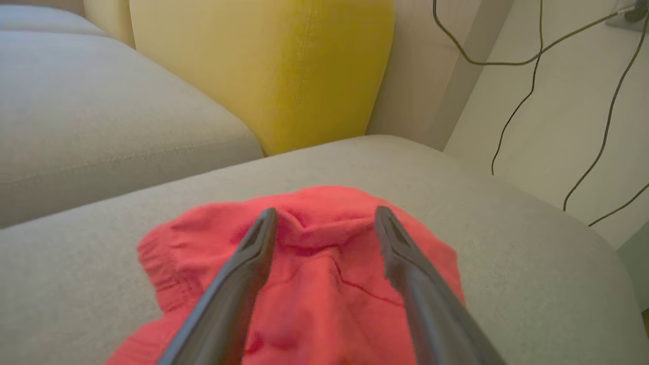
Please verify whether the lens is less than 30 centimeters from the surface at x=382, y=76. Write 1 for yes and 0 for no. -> 0
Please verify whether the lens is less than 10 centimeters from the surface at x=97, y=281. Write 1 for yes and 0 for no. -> 0
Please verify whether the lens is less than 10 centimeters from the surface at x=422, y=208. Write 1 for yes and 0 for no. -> 0
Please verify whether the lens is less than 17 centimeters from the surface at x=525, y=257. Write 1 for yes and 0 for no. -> 0
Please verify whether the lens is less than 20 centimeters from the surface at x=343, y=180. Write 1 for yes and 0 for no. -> 0
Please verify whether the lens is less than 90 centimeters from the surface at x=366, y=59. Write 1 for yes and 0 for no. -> 1
